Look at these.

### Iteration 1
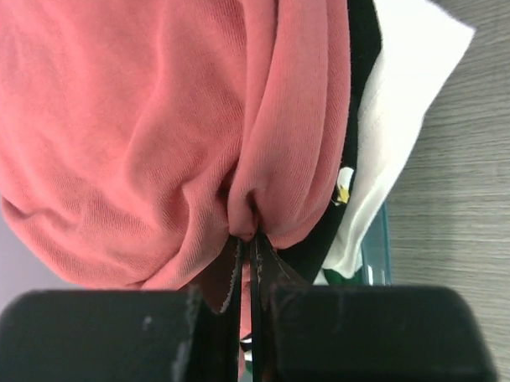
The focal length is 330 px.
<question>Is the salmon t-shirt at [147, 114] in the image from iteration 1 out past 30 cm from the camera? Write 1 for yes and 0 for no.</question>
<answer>0</answer>

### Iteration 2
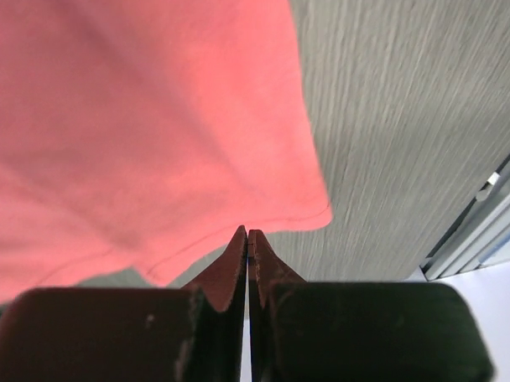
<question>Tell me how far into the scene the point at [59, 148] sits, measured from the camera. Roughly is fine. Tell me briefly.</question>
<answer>Somewhere near 14 cm.</answer>

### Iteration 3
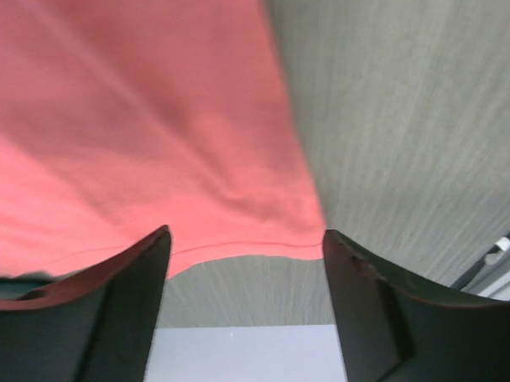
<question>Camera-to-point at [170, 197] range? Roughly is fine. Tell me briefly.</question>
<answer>I'd estimate 19 cm.</answer>

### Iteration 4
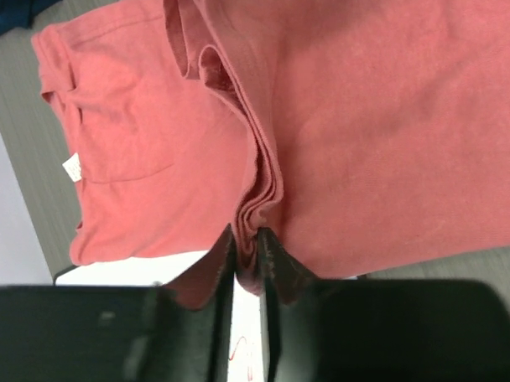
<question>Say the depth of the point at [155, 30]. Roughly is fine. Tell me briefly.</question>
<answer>Roughly 27 cm from the viewpoint.</answer>
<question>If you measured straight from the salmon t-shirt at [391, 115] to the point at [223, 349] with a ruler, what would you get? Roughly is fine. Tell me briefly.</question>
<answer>Around 16 cm.</answer>

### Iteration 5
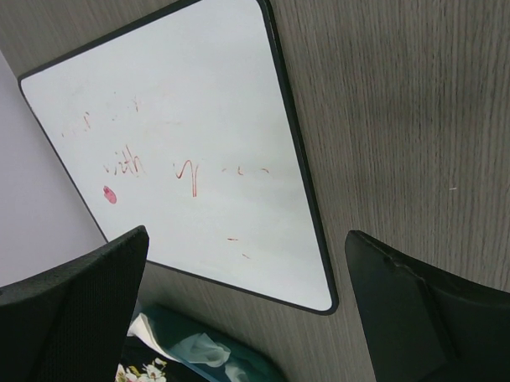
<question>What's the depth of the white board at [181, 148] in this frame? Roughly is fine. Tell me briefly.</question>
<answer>Looks like 32 cm.</answer>
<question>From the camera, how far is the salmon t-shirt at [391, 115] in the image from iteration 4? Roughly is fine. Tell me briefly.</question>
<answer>Maybe 19 cm.</answer>
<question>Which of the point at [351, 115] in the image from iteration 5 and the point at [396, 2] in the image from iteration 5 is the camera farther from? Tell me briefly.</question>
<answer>Probably the point at [351, 115] in the image from iteration 5.</answer>
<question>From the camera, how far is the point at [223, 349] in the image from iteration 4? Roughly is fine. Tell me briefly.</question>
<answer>It's about 8 cm away.</answer>
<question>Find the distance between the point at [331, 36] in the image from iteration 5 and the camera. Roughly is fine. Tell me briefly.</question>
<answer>Maybe 19 cm.</answer>
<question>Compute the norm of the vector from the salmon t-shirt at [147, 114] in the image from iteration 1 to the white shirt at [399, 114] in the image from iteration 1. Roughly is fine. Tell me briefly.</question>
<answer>About 10 cm.</answer>
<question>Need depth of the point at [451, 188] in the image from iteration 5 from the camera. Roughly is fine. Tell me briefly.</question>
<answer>Estimated at 20 cm.</answer>
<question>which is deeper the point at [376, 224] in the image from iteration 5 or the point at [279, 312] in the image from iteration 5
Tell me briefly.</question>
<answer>the point at [279, 312] in the image from iteration 5</answer>
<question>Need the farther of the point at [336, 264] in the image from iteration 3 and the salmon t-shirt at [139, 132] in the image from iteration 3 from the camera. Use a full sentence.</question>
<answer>It would be the salmon t-shirt at [139, 132] in the image from iteration 3.</answer>
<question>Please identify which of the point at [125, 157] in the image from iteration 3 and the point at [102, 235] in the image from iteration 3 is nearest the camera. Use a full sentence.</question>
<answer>The point at [125, 157] in the image from iteration 3 is closer to the camera.</answer>
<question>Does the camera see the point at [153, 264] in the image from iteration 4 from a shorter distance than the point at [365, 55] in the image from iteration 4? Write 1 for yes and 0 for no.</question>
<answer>0</answer>
